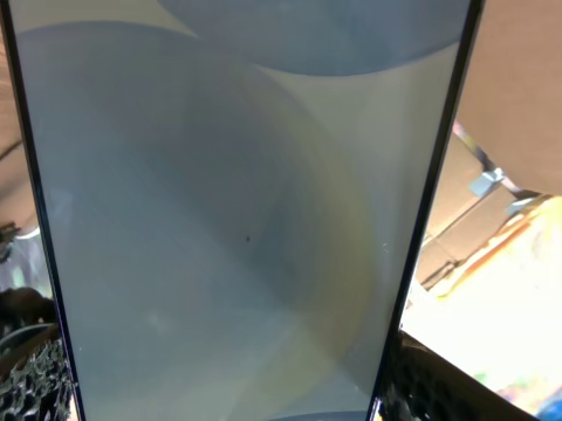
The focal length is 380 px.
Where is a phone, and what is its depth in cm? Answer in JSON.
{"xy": [244, 211], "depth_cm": 7.5}
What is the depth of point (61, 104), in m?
0.07
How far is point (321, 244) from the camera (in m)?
0.08
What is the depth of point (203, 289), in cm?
8.1
